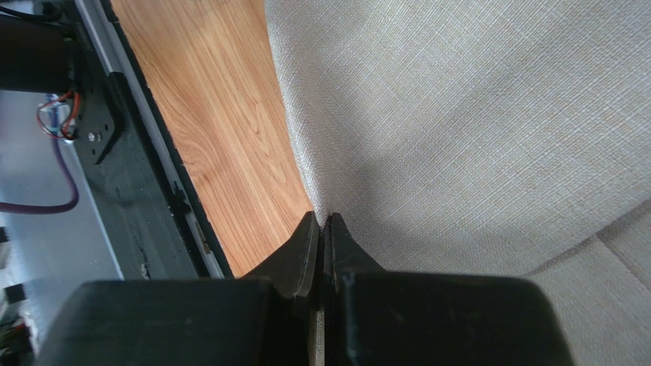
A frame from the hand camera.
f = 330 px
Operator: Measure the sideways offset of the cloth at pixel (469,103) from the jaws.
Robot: Right by 59 millimetres
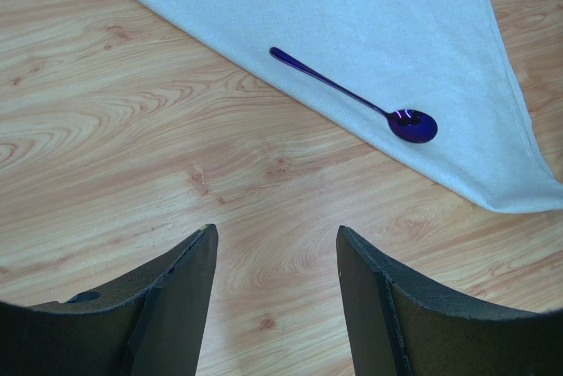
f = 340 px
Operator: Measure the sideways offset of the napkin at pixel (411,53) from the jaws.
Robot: Right by 160 millimetres
